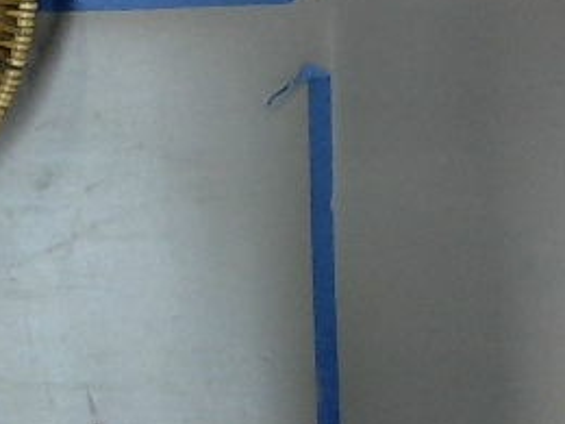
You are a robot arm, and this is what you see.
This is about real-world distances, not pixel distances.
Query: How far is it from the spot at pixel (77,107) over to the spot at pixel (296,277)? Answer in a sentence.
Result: The direct distance between the spot at pixel (77,107) and the spot at pixel (296,277) works out to 12.0 centimetres.
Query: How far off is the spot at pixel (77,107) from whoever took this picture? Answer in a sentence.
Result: The spot at pixel (77,107) is at a depth of 43.1 centimetres.
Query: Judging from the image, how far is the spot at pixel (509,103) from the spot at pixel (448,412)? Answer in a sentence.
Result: The actual distance between the spot at pixel (509,103) and the spot at pixel (448,412) is close to 13.8 centimetres.
